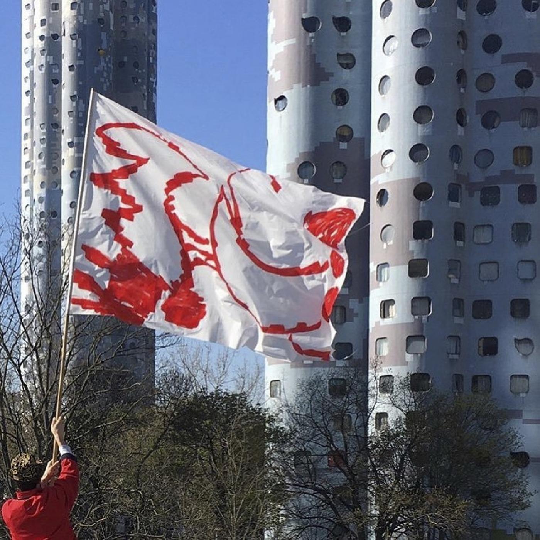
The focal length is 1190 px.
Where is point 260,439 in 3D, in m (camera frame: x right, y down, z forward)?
(-0.45, 8.02, 55.97)

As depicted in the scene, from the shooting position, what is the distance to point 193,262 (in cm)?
1135

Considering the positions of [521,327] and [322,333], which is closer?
[322,333]

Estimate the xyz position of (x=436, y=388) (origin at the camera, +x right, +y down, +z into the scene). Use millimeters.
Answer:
(8093, 5767, 57688)

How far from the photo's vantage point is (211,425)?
176 ft

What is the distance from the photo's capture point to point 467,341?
195ft

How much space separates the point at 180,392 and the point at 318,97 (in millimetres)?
20109

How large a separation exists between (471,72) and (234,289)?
5216cm

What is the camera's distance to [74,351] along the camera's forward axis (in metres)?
42.3

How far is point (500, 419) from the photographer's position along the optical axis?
5603 centimetres

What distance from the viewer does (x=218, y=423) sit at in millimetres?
53906

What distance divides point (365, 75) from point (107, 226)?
182 ft

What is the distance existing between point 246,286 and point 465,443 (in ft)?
141

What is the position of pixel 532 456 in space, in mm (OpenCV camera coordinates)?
(12546, 8883, 56625)

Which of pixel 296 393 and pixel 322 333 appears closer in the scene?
pixel 322 333

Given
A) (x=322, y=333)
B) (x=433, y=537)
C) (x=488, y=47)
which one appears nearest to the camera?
(x=322, y=333)

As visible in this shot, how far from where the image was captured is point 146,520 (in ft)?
108

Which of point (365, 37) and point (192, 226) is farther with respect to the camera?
point (365, 37)

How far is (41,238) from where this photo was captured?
255 feet

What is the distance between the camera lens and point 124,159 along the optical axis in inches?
447

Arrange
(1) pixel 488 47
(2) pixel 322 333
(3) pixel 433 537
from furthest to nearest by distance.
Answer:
(1) pixel 488 47
(3) pixel 433 537
(2) pixel 322 333

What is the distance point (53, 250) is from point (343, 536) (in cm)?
2401

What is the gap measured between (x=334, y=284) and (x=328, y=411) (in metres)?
47.6
